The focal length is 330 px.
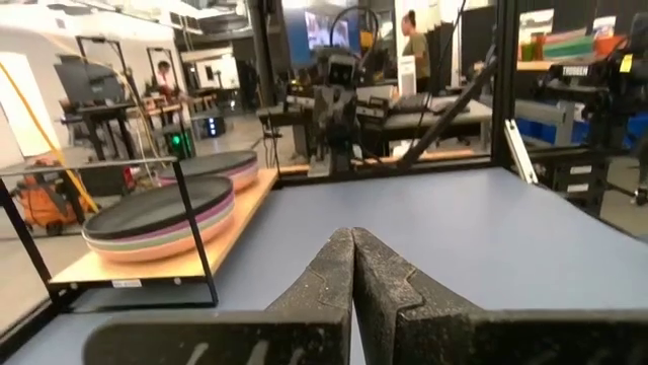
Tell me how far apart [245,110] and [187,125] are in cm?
78.4

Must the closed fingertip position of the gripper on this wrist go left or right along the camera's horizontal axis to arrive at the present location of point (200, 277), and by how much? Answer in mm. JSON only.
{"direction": "left", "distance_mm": 154}

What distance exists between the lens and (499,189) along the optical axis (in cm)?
62.8

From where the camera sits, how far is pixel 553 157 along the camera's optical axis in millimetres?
744

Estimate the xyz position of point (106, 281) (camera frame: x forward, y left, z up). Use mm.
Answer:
(383, 259, -112)

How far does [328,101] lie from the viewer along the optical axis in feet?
1.832

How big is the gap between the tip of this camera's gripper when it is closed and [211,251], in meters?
0.354

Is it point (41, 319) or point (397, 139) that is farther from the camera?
point (397, 139)

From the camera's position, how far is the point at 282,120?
110.9 centimetres

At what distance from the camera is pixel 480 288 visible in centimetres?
36.7

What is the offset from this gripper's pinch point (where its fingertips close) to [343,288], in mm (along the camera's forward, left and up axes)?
(-45, 7, -1)

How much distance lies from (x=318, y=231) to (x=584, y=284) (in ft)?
1.155

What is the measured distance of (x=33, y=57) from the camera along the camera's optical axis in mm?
3772

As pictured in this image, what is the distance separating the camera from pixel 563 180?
0.757 meters

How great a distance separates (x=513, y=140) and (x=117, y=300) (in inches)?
30.47

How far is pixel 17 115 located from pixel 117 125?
148.5cm

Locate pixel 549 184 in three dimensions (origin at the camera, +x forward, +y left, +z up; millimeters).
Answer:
(766, -524, 5)

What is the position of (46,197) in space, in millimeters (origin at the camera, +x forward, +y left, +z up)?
(2941, 2546, -100)

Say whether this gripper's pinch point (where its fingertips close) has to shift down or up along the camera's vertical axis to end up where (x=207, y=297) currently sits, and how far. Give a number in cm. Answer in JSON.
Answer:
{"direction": "down", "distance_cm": 11.9}

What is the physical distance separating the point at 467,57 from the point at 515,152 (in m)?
3.185

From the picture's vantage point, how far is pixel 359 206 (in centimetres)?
62.1

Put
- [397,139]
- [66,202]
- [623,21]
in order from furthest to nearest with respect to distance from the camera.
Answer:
[66,202], [623,21], [397,139]

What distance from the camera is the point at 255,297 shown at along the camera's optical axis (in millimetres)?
397

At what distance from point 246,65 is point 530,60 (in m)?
3.366

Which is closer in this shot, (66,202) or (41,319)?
(41,319)

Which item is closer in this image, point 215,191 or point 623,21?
point 215,191

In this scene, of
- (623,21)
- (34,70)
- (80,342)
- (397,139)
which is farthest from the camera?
(34,70)
